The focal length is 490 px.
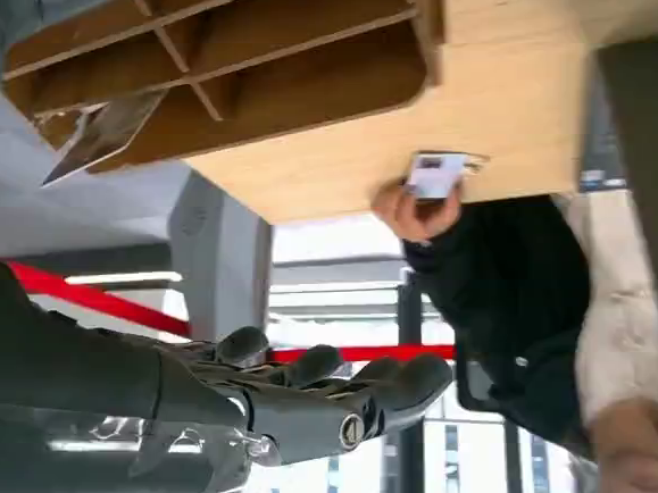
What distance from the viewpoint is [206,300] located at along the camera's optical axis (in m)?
1.349

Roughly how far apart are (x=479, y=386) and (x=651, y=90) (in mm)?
1055

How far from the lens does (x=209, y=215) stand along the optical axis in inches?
56.76

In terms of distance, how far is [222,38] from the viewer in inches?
8.24

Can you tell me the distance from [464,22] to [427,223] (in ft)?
0.931

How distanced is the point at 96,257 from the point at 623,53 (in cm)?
379.2

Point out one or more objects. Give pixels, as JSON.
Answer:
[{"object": "card", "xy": [435, 175]}]

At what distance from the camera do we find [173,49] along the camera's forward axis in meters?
0.204

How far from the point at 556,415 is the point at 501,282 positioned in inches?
9.08

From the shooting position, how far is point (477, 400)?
124.7 centimetres

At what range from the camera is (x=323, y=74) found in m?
0.220

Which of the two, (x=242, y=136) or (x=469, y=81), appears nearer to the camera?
(x=242, y=136)

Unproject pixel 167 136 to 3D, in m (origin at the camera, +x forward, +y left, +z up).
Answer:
(0.245, 0.081, 0.055)

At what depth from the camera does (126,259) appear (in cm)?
349.1

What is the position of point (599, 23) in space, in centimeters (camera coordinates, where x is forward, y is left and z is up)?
(34.7, -19.0, 15.7)

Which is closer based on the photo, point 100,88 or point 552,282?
point 100,88

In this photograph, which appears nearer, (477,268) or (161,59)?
(161,59)

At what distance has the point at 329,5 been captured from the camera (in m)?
0.192
